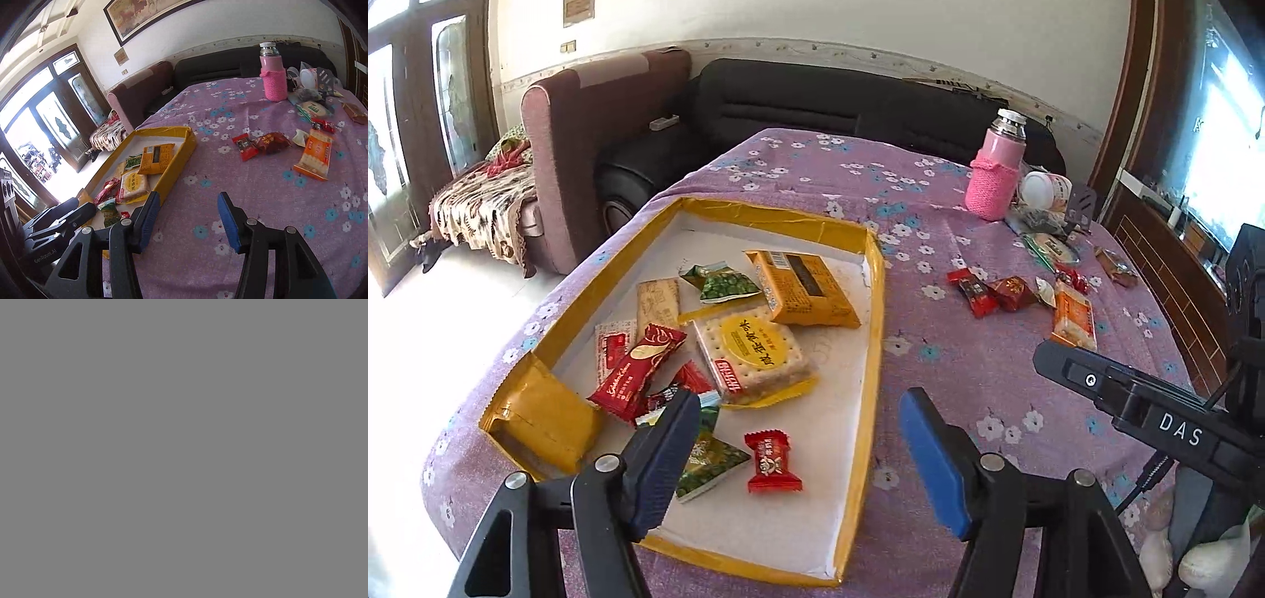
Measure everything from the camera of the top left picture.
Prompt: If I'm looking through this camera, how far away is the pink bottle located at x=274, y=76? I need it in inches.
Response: It's 11.6 in away.

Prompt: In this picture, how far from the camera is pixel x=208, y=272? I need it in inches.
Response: Looks like 5.6 in.

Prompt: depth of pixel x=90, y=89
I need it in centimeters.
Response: I'd estimate 238.7 cm.

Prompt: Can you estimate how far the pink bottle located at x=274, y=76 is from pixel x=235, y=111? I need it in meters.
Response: They're about 0.165 m apart.

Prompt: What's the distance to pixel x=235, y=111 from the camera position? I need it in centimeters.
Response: Somewhere near 36.9 cm.

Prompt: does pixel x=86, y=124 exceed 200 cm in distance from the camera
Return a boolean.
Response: true

